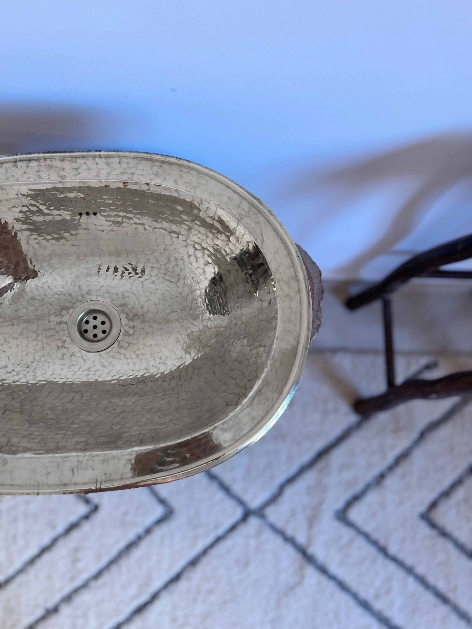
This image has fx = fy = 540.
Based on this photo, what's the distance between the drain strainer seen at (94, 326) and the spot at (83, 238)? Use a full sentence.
Taking depth into account, the drain strainer seen at (94, 326) and the spot at (83, 238) are 10.3 centimeters apart.
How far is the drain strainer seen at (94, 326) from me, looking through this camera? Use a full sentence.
The drain strainer seen at (94, 326) has a depth from the camera of 64.4 centimeters.
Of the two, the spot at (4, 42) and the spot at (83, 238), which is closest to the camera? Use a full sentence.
Looking at the spot at (4, 42) and the spot at (83, 238), the camera sits closer to the spot at (4, 42).
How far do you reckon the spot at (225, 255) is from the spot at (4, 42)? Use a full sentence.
Going straight from the spot at (225, 255) to the spot at (4, 42) covers 29.5 centimeters.
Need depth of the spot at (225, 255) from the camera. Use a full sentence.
In camera coordinates, the spot at (225, 255) has a depth of 60.7 centimeters.
